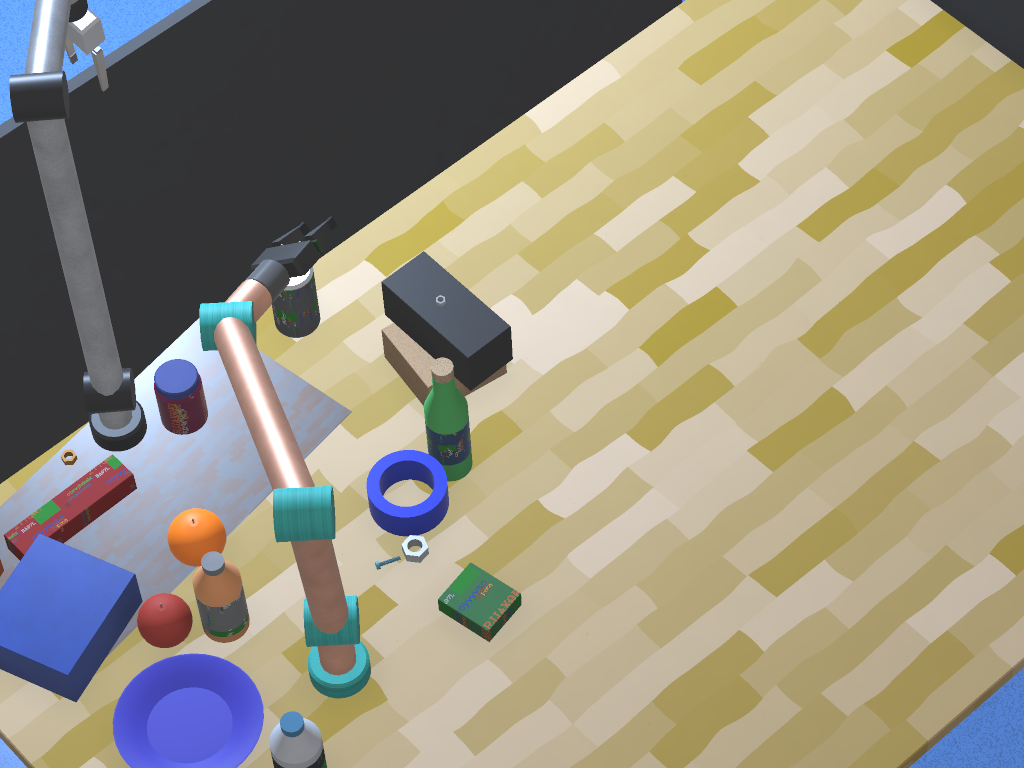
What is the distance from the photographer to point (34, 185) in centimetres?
427.0

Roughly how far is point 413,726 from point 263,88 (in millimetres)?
1133

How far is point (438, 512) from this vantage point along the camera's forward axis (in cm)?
403.1

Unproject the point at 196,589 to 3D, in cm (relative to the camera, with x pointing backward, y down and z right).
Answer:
(-387.5, 27.0, -41.4)

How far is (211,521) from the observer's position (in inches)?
157.01

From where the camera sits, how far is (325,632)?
3784mm

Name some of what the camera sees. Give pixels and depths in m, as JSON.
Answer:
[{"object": "bottle", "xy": [448, 422], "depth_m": 3.979}, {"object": "box", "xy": [63, 616], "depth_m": 3.904}]

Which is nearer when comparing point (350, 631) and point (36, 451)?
point (350, 631)

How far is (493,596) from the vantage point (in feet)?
12.956

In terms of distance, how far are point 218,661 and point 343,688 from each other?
0.578 ft

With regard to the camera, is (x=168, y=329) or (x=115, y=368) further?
(x=168, y=329)

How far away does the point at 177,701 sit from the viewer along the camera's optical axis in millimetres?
3902

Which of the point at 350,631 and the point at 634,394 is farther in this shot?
the point at 634,394

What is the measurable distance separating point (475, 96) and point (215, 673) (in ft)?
4.544

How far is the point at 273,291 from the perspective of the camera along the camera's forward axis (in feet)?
12.761

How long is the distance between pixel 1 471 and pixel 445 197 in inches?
34.04

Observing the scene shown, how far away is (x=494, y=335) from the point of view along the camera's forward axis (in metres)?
4.054

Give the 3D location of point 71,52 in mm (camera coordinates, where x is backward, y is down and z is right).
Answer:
(-4157, -467, -620)
